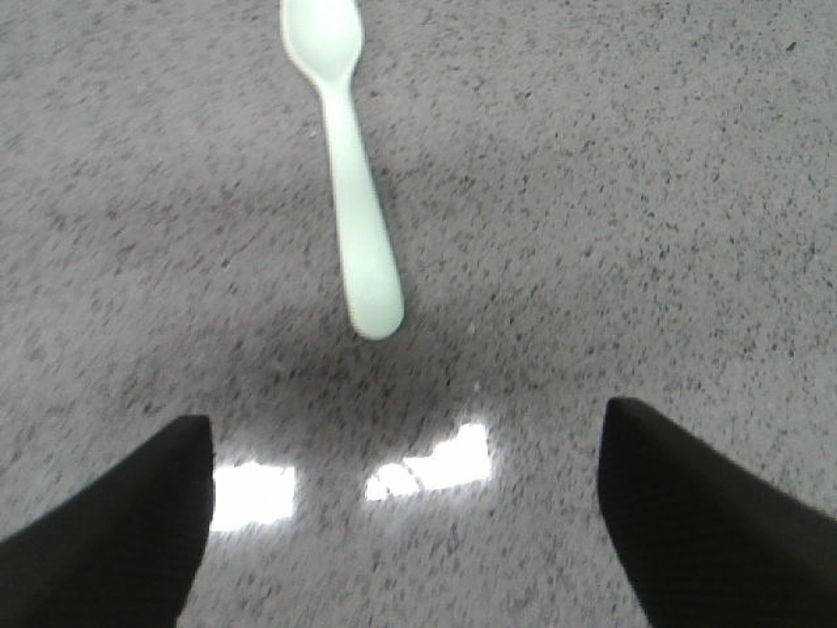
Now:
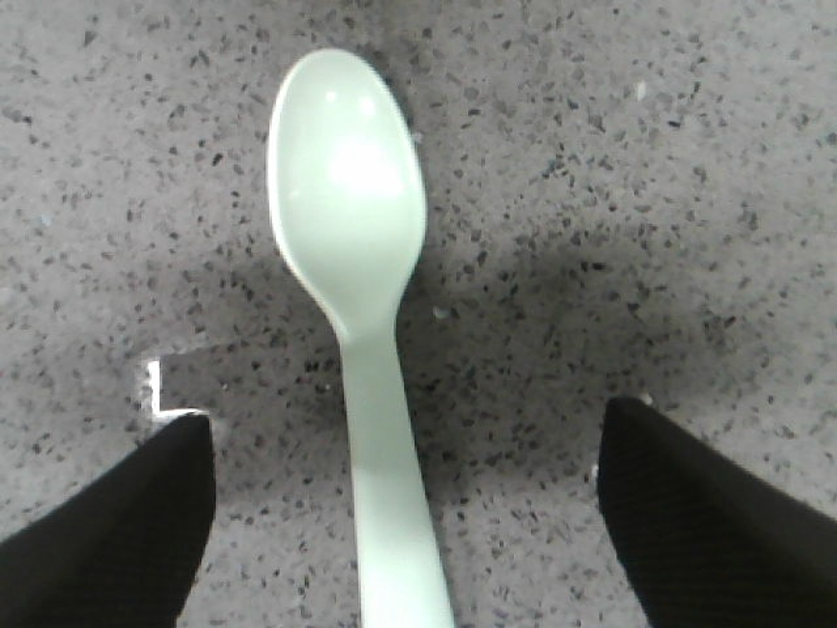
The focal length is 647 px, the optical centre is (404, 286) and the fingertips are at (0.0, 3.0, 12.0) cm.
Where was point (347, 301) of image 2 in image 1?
[325, 72]
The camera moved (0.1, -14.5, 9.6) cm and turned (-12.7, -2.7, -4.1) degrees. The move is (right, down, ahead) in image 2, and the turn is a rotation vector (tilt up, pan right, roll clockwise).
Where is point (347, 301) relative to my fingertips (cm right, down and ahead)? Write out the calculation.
Match in image 1: (325, 72)
Lens distortion: small
With the camera's turn undone = (325, 72) rotated by (12.7, 2.7, 4.1) degrees = (372, -106)
Parallax in y = -106 - 301 = -407 px
Pixels from centre = -106 - 286 = -392 px
Depth = (focal length * move down - pixels from centre * move ahead) / parallax = (647 * (-14.5) - (-392) * 9.6) / (-407) = (-9381.5 - (-3763.2)) / (-407) = -5618.3 / (-407) = 13.8 cm
Right of the camera = (x - centre x) * depth / focal length = (347 - 404) * 13.8 / 647 = -1.2 cm
Down from the camera = (y - centre y) * depth / focal length = (301 - 286) * 13.8 / 647 = 0.3 cm
Offset = (right, down, depth) - fingertips = (-1.2, 0.3, 13.8) - (0.0, 3.0, 12.0) = (-1.2, -2.7, 1.8) cm
Between the fingers? no
